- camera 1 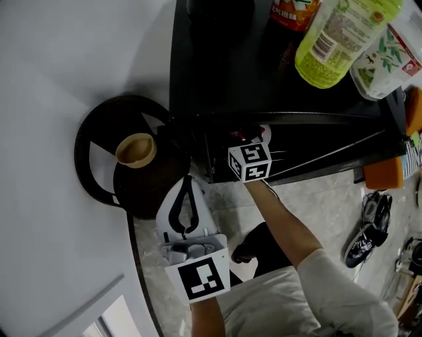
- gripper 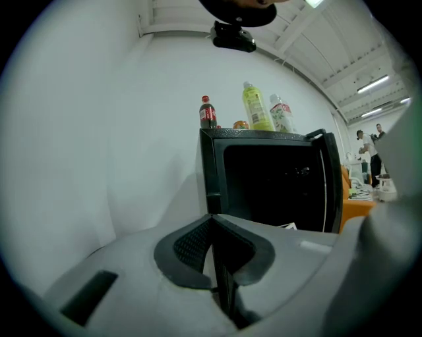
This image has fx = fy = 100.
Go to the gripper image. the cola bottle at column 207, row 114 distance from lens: 33 cm
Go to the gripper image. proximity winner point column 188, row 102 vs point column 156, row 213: Point column 156, row 213
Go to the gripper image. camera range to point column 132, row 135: 48 cm
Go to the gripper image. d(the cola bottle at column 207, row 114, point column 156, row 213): 55 cm
